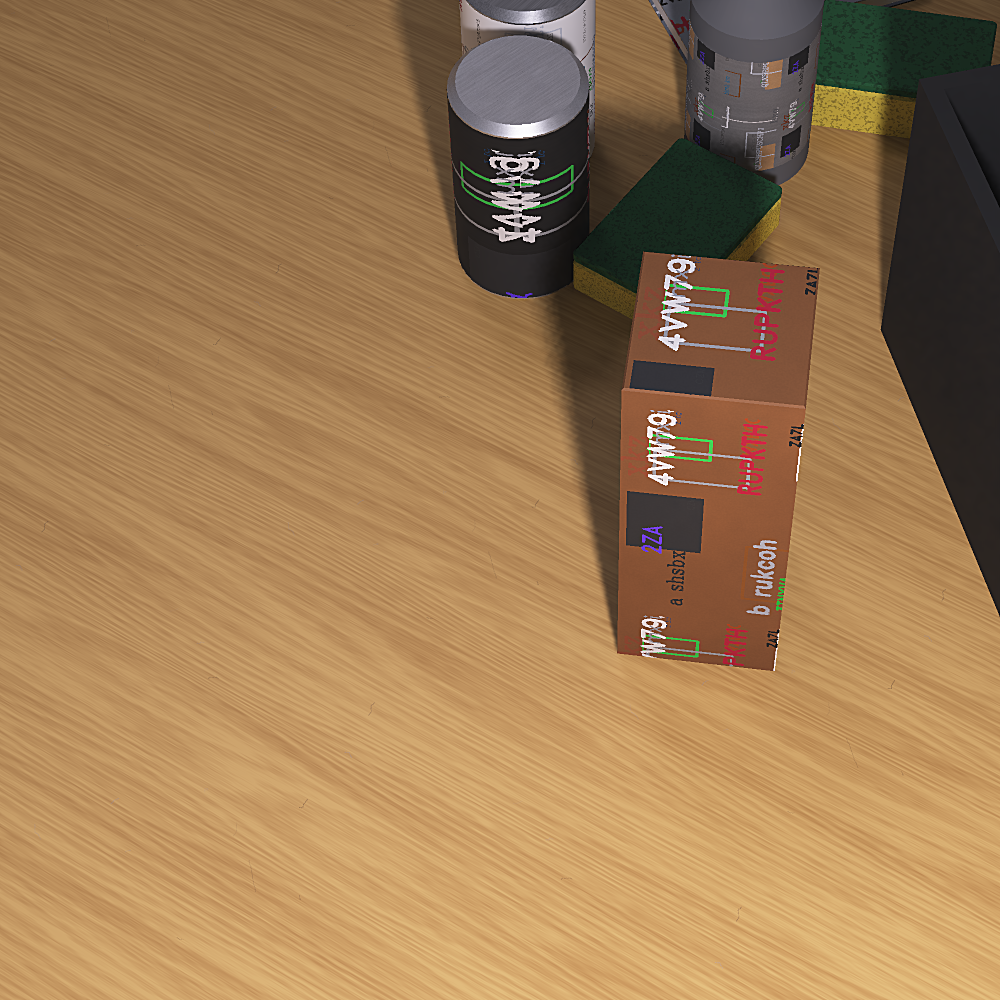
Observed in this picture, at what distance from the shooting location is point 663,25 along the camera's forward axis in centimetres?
130.6

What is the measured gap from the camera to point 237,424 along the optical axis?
1158 mm

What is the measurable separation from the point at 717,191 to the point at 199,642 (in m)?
0.345

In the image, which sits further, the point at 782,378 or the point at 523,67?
the point at 523,67

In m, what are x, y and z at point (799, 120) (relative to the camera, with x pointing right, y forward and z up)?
(0.150, 1.207, 0.190)

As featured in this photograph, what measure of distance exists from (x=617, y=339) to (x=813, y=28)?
0.579ft

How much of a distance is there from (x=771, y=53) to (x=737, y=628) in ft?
0.963

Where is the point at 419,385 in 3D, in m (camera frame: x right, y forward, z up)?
(-0.039, 1.169, 0.055)

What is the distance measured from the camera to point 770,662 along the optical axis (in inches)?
41.85

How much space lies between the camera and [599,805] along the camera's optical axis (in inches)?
40.68

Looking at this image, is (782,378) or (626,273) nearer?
(782,378)

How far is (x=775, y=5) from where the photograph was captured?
1.144m

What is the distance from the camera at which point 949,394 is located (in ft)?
3.575

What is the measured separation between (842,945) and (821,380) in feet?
0.969

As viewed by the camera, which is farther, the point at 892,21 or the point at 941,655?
the point at 892,21

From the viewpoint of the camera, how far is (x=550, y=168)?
3.679 feet

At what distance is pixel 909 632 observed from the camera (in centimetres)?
107.9

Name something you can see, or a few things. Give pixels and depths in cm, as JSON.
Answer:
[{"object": "box", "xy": [711, 456], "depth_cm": 94.6}, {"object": "sponge", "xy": [676, 220], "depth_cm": 118.8}]
